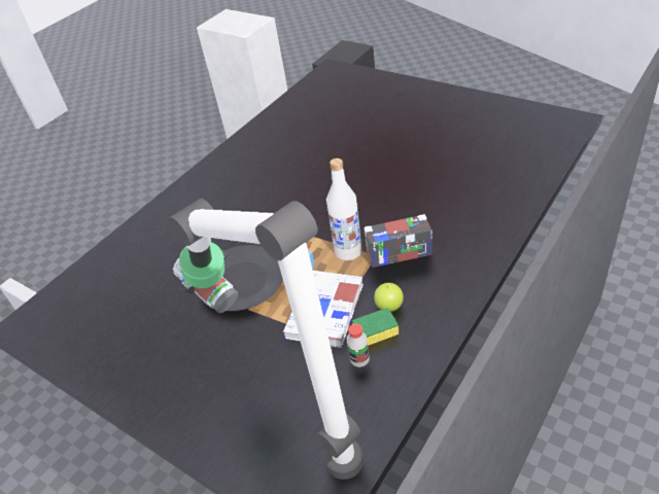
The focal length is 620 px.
<question>How far does the camera sit from the bottle at x=357, y=346 in feet?</question>
<answer>4.6</answer>
<question>Which of the point at x=442, y=300 and the point at x=187, y=281 is the camera farther from?</question>
<answer>point at x=442, y=300</answer>
<question>Where along the depth axis is the point at x=316, y=454, counting from the camera in feet?</question>
<answer>4.3</answer>
<question>the depth at the sponge at x=378, y=325 in feet?</question>
<answer>4.9</answer>
<question>Compared with the point at x=639, y=465, is the point at x=361, y=336 farther from the camera? Reply YES or NO.</question>
<answer>NO</answer>
<question>Give the depth of the box at x=399, y=241 relative to the camera. Measure in feet.</question>
<answer>5.3</answer>
